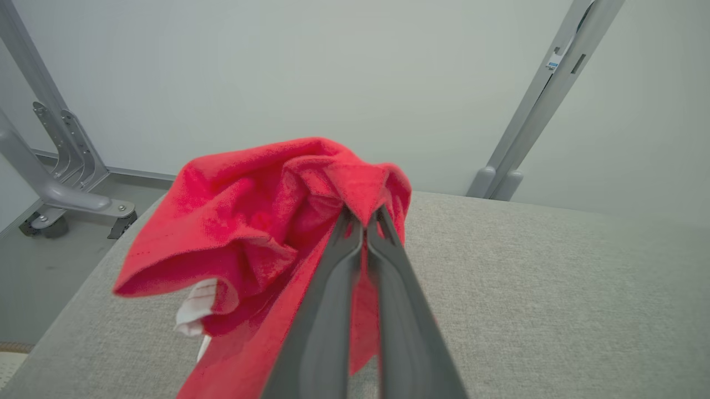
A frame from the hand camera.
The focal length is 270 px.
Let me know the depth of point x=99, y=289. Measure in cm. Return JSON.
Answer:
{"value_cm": 21}
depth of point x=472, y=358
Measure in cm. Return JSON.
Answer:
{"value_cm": 19}
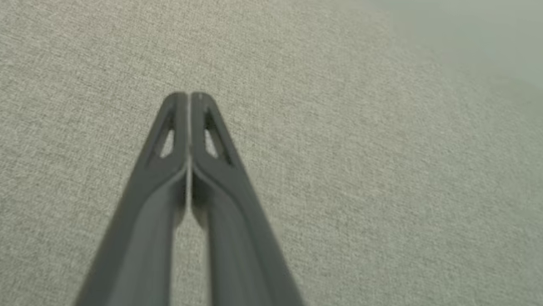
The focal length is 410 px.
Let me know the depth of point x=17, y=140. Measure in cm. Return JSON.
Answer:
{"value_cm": 15}
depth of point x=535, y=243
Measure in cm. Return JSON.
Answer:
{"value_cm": 31}
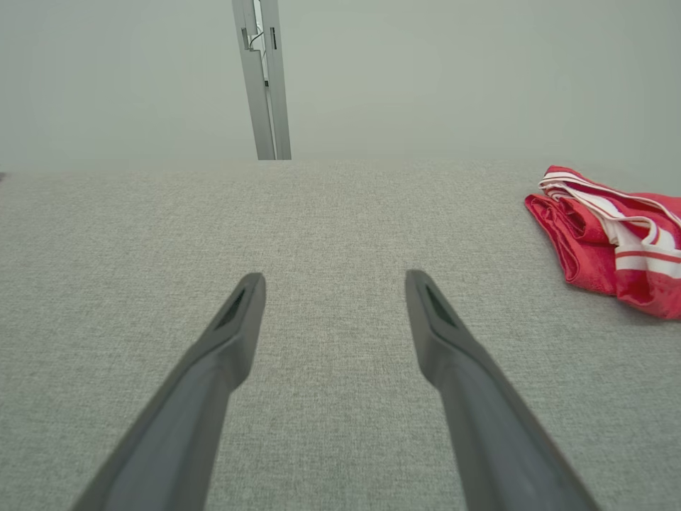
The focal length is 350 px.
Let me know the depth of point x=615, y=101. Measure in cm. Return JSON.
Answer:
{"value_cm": 68}
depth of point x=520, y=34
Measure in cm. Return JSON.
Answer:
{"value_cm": 62}
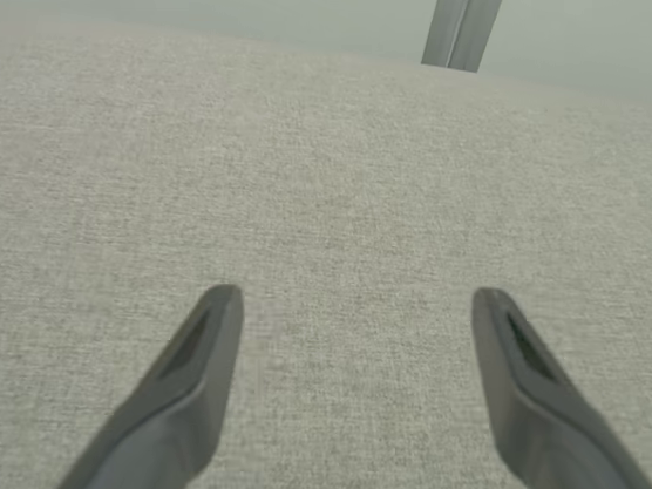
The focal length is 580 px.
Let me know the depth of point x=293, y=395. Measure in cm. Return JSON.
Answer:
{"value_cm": 17}
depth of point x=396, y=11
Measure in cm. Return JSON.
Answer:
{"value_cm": 69}
